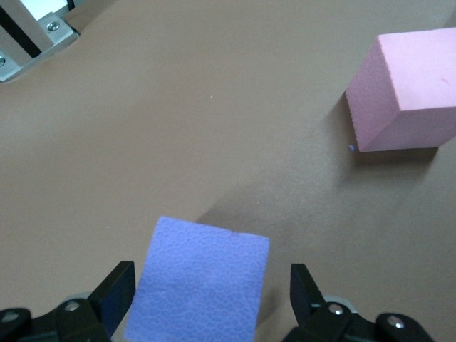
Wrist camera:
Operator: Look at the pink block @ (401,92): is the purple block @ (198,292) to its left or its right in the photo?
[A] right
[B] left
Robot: B
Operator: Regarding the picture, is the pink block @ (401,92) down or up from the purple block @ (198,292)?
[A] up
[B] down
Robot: A
